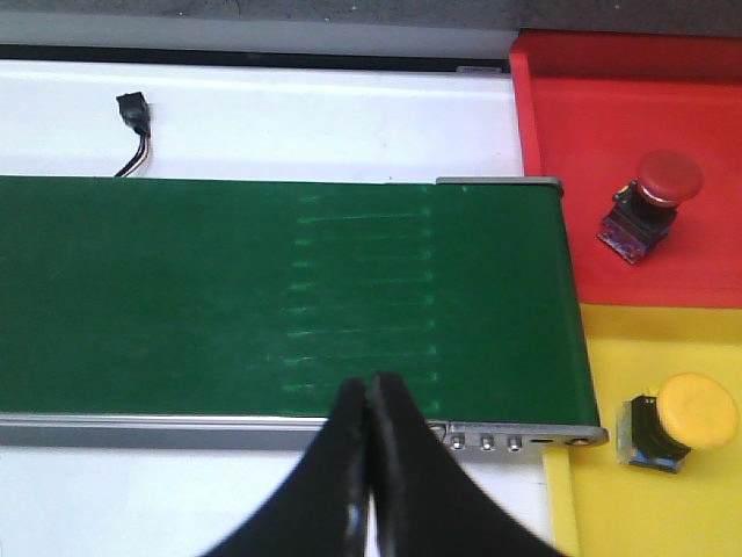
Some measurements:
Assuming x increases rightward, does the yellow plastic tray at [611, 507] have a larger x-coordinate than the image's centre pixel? yes
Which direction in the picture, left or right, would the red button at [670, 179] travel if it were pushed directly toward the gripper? left
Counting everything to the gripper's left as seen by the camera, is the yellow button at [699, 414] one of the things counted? no
